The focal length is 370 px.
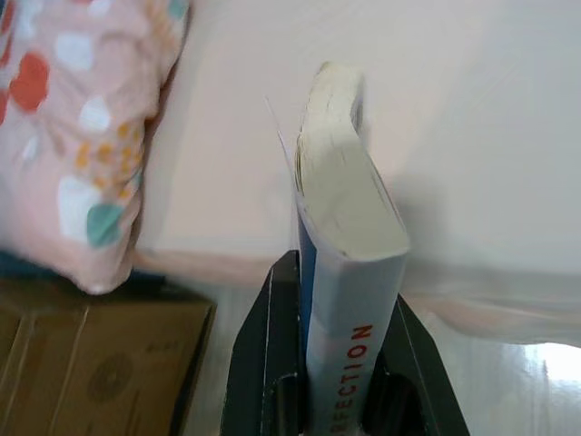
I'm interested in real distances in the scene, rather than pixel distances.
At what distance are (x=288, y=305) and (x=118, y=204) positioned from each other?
383mm

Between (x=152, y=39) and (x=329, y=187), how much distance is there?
43.0 centimetres

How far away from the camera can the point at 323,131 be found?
77 mm

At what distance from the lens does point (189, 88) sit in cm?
45.4

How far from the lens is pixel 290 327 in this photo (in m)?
0.071

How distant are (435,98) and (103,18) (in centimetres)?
36.5

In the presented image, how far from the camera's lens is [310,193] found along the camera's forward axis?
6.4 centimetres

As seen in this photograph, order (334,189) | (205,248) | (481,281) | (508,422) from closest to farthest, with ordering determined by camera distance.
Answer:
(334,189)
(481,281)
(205,248)
(508,422)

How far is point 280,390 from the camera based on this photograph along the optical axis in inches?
2.47

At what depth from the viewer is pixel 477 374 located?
605 millimetres

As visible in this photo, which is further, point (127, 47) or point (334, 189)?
point (127, 47)

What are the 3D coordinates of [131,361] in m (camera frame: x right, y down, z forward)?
(-0.341, 0.311, 0.778)

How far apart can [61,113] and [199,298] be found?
562 mm

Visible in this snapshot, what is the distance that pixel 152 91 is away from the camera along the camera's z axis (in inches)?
16.42

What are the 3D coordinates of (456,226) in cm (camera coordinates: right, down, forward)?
(11.6, 0.8, 25.8)

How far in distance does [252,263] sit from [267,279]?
0.269 metres

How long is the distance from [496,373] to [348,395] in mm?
658

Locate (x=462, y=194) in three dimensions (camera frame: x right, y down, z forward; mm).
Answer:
(122, -14, 261)

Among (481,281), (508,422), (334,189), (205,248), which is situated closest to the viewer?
(334,189)

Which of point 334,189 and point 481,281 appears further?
point 481,281

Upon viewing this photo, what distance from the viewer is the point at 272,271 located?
0.086 meters

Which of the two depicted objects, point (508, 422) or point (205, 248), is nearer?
point (205, 248)

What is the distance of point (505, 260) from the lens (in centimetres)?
24.0
